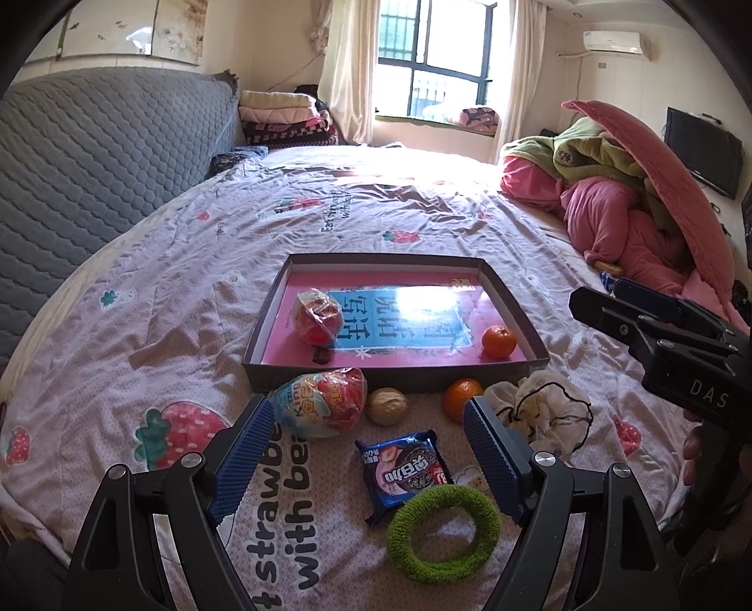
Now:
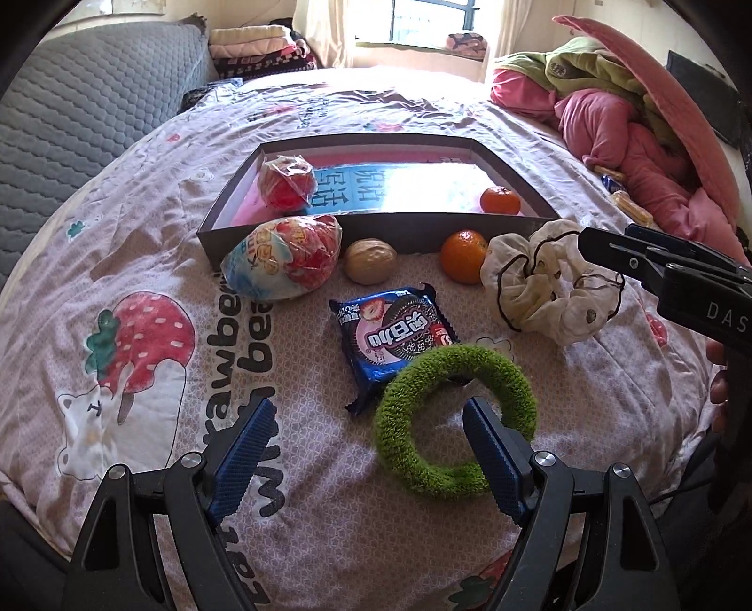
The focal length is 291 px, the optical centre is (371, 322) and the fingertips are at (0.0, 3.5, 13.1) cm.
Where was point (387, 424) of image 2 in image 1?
[395, 538]
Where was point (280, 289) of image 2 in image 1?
[318, 431]
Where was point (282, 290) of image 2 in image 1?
[319, 432]
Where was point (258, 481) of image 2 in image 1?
[298, 565]
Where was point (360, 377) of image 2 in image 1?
[377, 501]
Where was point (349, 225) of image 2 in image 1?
[372, 375]
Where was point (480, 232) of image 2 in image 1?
[477, 380]
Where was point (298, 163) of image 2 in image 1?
[329, 304]
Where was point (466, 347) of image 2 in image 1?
[453, 486]
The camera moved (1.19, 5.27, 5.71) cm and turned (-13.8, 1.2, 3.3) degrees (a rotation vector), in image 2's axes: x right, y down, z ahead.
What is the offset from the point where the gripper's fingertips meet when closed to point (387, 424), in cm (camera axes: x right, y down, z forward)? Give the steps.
In image 1: (395, 538)
Lens distortion: too large to triangulate
Estimated depth ≈ 11.2 cm
Right of the camera ≈ 0.6 cm
Down from the camera ≈ 4.1 cm
From the fingertips = (right, down, depth) − fingertips = (0.6, 4.1, 11.2) − (0.0, 3.5, 13.1) = (0.6, 0.6, -1.9) cm
Between the fingers? yes
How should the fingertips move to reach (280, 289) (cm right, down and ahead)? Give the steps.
In image 1: (318, 431)
Lens distortion: too large to triangulate
Estimated depth ≈ 16.0 cm
Right of the camera ≈ -5.2 cm
Down from the camera ≈ -1.9 cm
From the fingertips = (right, down, depth) − fingertips = (-5.2, -1.9, 16.0) − (0.0, 3.5, 13.1) = (-5.2, -5.4, 2.9) cm
Between the fingers? no
